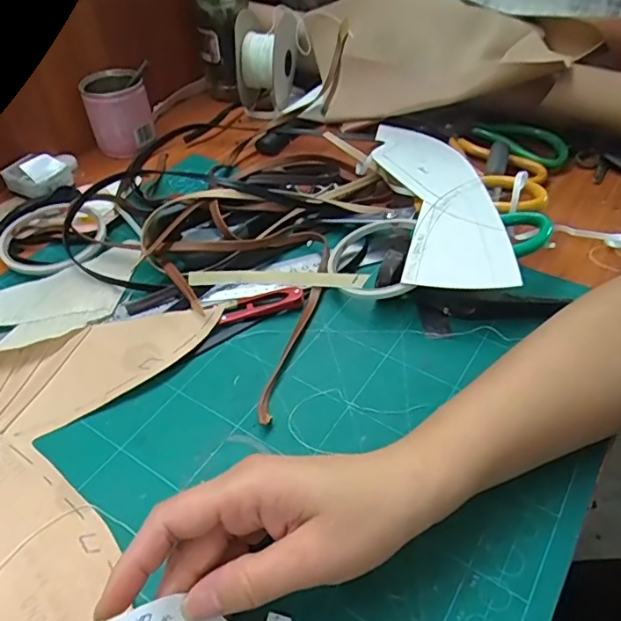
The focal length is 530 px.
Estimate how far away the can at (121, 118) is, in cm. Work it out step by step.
Edge pixels: (105, 69), (131, 156)
Physical size ≈ 9.8 cm
Apparent size = √((131 - 105)² + (156 - 69)²) = 91 px
Distance from the camera = focal length × physical size / apparent size = 530 × 9.8 / 91 = 57.1 cm
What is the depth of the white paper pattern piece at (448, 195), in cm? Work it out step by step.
Edge pixels: (380, 125), (520, 286)
Physical size ≈ 19.0 cm
Apparent size = √((520 - 380)² + (286 - 125)²) = 213 px
Distance from the camera = focal length × physical size / apparent size = 530 × 19.0 / 213 = 47.3 cm
